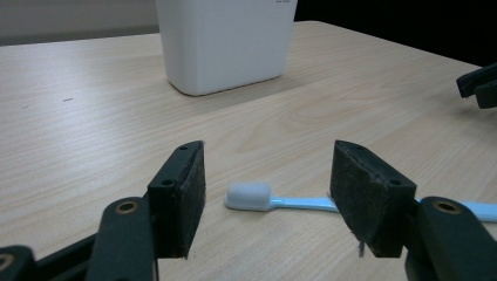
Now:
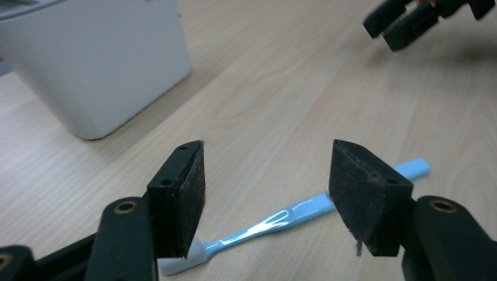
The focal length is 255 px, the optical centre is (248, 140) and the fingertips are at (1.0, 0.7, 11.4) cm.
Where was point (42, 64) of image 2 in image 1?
[186, 16]
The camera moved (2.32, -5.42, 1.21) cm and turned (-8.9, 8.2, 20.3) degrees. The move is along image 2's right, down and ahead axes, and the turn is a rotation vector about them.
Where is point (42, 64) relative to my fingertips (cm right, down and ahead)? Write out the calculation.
In image 1: (186, 16)
Lens distortion: small
Without the rotation = (186, 16) rotated by (8.9, -8.2, -20.3) degrees = (85, -4)
Parallax in y = -4 - 64 = -68 px
Pixels from centre = -4 - 140 = -144 px
Depth = (focal length * move down - pixels from centre * move ahead) / parallax = (255 * (-5.42) - (-144) * 1.21) / (-68) = (-1382.1 - (-174.24)) / (-68) = -1207.86 / (-68) = 17.8 cm
Right of the camera: about -14.5 cm
Down from the camera: about -5.4 cm
Offset = (right, down, depth) - fingertips = (-14.5, -5.4, 17.8) - (1.0, 0.7, 11.4) = (-15.5, -6.1, 6.4) cm
Between the fingers? no
